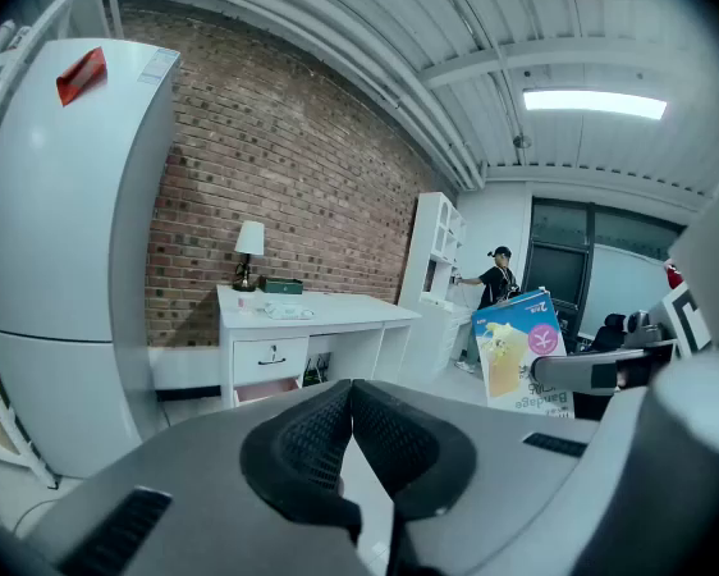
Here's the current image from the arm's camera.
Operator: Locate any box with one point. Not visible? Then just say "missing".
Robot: column 518, row 350
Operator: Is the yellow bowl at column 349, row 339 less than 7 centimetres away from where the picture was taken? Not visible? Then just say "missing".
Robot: missing
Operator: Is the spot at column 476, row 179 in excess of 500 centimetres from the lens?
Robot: No.
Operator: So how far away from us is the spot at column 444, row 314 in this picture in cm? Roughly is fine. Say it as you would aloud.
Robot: One hundred ninety centimetres.
